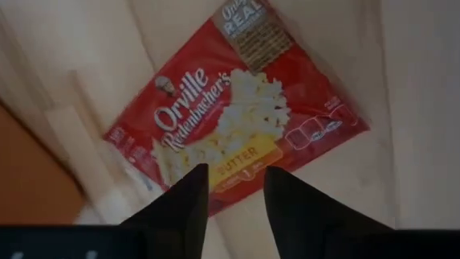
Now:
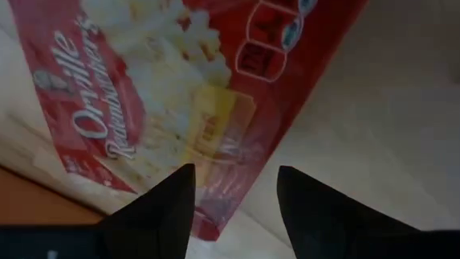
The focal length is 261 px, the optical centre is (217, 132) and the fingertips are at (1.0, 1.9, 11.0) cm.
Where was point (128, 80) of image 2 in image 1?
[221, 111]
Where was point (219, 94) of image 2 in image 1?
[268, 142]
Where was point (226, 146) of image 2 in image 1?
[248, 170]
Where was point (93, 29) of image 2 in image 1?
[227, 82]
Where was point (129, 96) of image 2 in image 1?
[211, 118]
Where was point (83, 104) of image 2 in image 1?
[172, 105]
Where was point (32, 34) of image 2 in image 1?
[183, 61]
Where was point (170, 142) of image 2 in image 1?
[214, 152]
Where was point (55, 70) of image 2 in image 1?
[175, 81]
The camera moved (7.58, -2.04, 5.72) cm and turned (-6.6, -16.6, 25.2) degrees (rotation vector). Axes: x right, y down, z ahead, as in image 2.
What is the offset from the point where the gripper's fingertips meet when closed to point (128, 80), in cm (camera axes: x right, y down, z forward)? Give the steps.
Match in image 1: (221, 111)
Lens distortion: small
Corrected for the turn = (221, 111) rotated by (6.6, 16.6, -25.2) degrees = (280, 63)
Shift in x = 280 - 128 = 152 px
Pixels from centre = 280 - 217 = 63 px
Depth = (focal length × move right - pixels from centre × move ahead) / shift = (261 × 7.58 - 63 × 5.72) / 152 = (1978.38 - 360.36) / 152 = 1618.02 / 152 = 10.6 cm
Right of the camera = (x - centre x) × depth / focal length = (128 - 217) × 10.6 / 261 = -3.6 cm
Down from the camera = (y - centre y) × depth / focal length = (80 - 132) × 10.6 / 261 = -2.1 cm
Offset = (right, down, depth) - fingertips = (-3.6, -2.1, 10.6) - (1.0, 1.9, 11.0) = (-4.6, -4.0, -0.4) cm
Between the fingers? no
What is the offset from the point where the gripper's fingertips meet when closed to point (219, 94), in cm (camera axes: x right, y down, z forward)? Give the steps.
Match in image 1: (268, 142)
Lens distortion: small
Corrected for the turn = (268, 142) rotated by (6.6, 16.6, -25.2) degrees = (344, 69)
Shift in x = 344 - 219 = 125 px
Pixels from centre = 344 - 217 = 127 px
Depth = (focal length × move right - pixels from centre × move ahead) / shift = (261 × 7.58 - 127 × 5.72) / 125 = (1978.38 - 726.44) / 125 = 1251.94 / 125 = 10.0 cm
Right of the camera = (x - centre x) × depth / focal length = (219 - 217) × 10.0 / 261 = 0.1 cm
Down from the camera = (y - centre y) × depth / focal length = (94 - 132) × 10.0 / 261 = -1.5 cm
Offset = (right, down, depth) - fingertips = (0.1, -1.5, 10.0) - (1.0, 1.9, 11.0) = (-0.9, -3.4, -1.0) cm
Between the fingers? no
